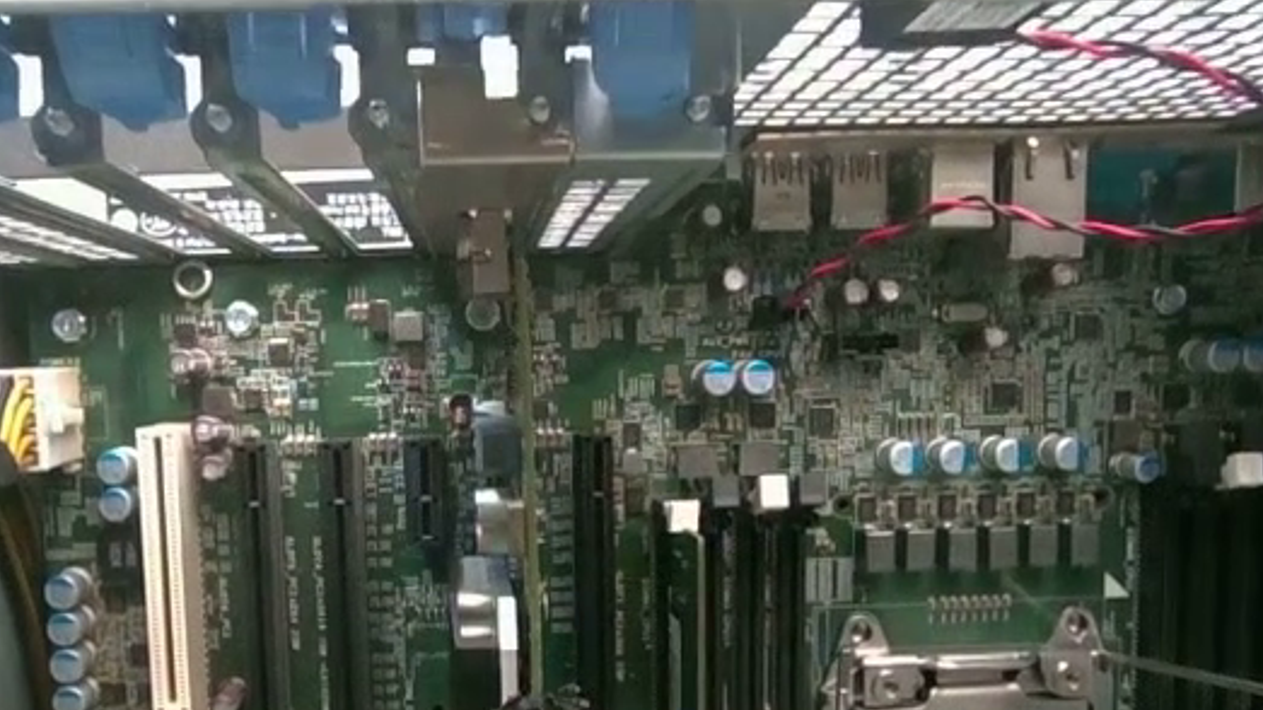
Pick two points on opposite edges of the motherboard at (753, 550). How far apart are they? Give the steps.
Actual size: about 27.4 cm
Opposite edges: (47, 523), (1138, 565)
Apparent size = sqrt((1138 - 47)^2 + (565 - 523)^2) = 1092 px
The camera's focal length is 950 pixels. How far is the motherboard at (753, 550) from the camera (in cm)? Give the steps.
Distance = focal length * actual size / apparent size = 950 * 27.4 / 1092 = 23.8 cm
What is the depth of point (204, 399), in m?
0.23
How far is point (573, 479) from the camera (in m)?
0.23
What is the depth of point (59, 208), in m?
0.16
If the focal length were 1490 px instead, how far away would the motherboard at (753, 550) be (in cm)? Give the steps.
Distance = focal length * actual size / apparent size = 1490 * 27.4 / 1092 = 37.4 cm
